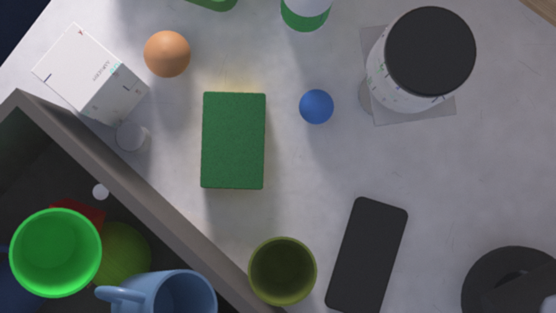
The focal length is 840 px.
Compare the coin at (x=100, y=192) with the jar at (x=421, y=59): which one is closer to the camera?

jar

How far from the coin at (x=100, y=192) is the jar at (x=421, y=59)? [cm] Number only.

47.6

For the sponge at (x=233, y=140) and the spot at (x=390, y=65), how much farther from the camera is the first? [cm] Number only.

27.8

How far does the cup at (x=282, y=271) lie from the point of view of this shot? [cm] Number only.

102.4

